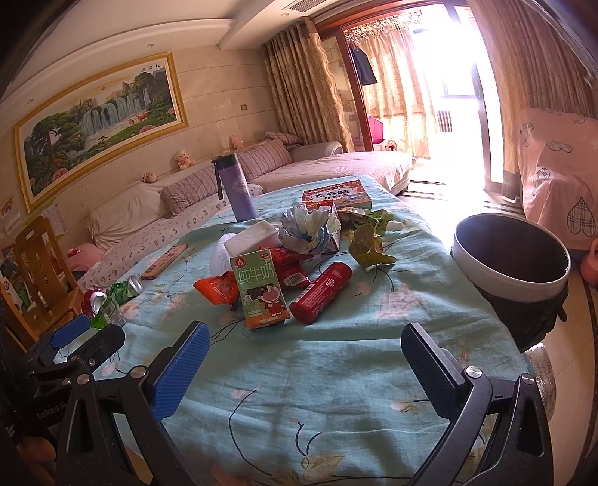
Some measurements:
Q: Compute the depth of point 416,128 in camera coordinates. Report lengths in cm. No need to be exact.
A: 285
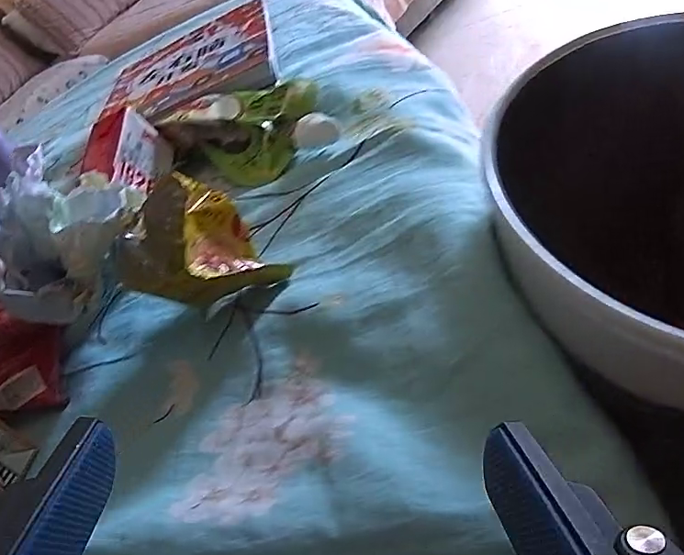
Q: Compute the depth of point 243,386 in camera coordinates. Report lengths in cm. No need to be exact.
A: 21
